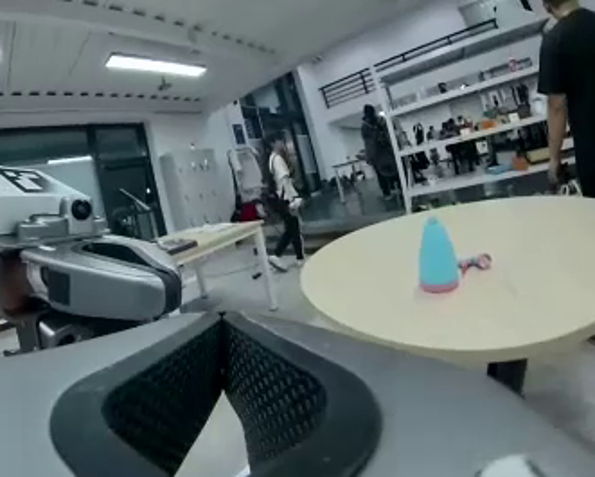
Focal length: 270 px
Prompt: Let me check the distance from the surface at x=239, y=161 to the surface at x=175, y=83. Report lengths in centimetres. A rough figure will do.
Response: About 201 cm

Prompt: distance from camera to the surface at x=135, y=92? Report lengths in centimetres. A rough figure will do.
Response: About 317 cm

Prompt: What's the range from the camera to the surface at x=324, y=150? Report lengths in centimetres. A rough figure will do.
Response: About 645 cm

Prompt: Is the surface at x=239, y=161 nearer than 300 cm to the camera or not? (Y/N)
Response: N

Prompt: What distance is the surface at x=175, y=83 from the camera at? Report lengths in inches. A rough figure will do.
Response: About 132 in

